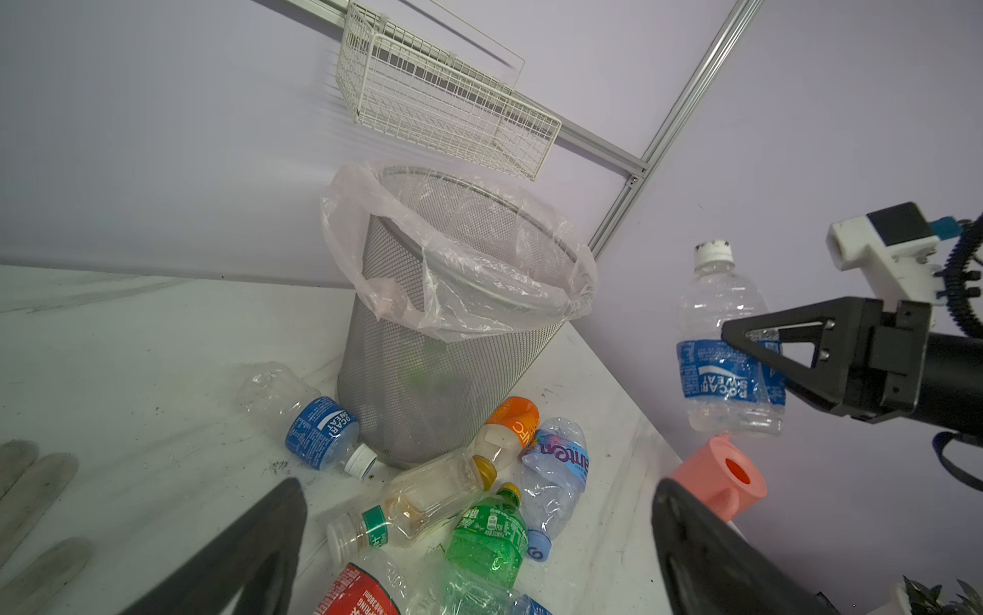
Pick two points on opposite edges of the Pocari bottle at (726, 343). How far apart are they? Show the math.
Actual size ≈ 15.7 cm
Edge pixels: (709, 241), (741, 431)
Apparent size = √((741 − 709)² + (431 − 241)²) = 193 px
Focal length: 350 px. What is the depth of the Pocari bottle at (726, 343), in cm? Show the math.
Distance from the camera = focal length × actual size / apparent size = 350 × 15.7 / 193 = 28.5 cm
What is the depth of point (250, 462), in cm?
37.4
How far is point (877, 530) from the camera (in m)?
0.53
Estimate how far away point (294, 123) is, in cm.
48.6
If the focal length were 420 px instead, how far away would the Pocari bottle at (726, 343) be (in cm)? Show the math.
Distance from the camera = focal length × actual size / apparent size = 420 × 15.7 / 193 = 34.2 cm
